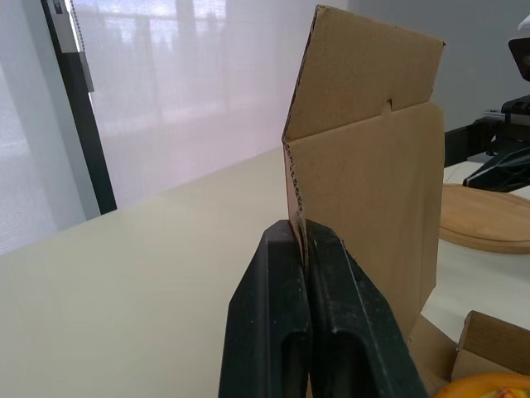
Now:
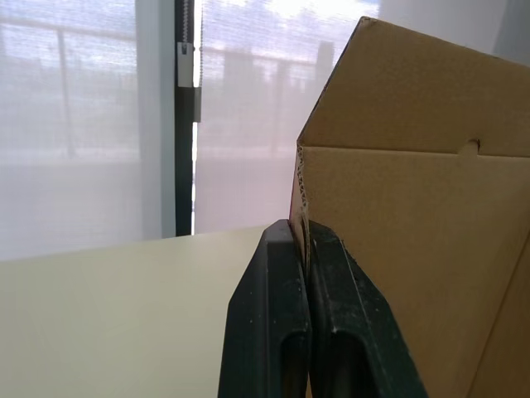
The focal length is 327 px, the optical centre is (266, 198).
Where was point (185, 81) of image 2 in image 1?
[67, 46]
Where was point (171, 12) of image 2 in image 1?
out of view
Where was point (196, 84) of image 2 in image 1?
[79, 49]
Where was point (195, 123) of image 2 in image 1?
[90, 94]
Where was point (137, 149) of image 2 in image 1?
[28, 138]
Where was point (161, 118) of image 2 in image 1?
[46, 95]
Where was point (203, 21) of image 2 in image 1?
out of view
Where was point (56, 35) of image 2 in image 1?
out of view
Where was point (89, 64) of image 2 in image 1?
out of view
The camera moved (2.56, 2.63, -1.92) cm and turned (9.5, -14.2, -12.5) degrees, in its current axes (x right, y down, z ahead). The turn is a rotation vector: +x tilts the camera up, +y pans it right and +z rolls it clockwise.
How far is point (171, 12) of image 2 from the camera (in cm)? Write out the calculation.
Same point in image 1: out of view, so can't triangulate
Depth by eye ≈ 60.8 cm
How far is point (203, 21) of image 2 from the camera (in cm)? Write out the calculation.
Same point in image 1: out of view, so can't triangulate
Depth by eye ≈ 65.2 cm
